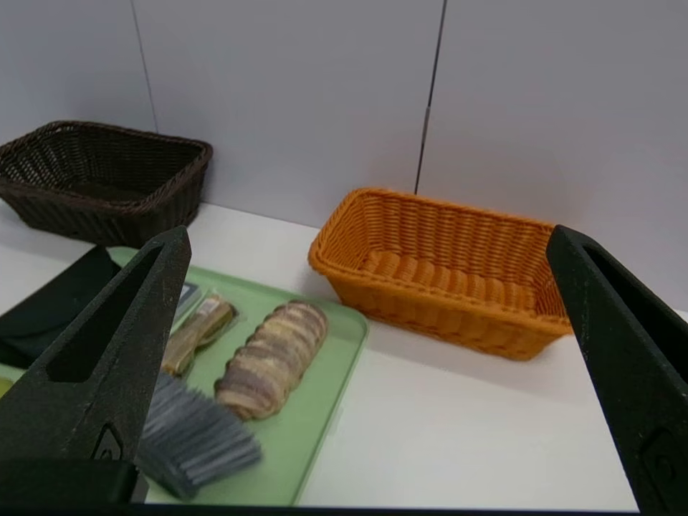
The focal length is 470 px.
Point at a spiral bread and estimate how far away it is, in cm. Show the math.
Pixel: (267, 366)
Endpoints: (246, 341), (300, 377)
Apparent span = sqrt((300 - 246)^2 + (377 - 341)^2) = 65 px
Real span: about 6.3 cm
Distance = focal length * real span / apparent span = 470 * 6.3 / 65 = 45.6 cm
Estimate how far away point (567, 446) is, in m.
0.424
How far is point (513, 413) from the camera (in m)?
0.450
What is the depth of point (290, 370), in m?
0.442
